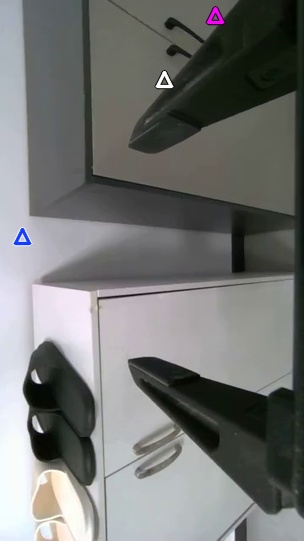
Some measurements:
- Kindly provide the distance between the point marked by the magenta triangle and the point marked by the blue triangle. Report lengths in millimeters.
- Close to 748 mm.
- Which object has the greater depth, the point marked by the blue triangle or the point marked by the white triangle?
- the point marked by the blue triangle
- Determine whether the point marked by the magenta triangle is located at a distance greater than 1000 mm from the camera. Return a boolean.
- False
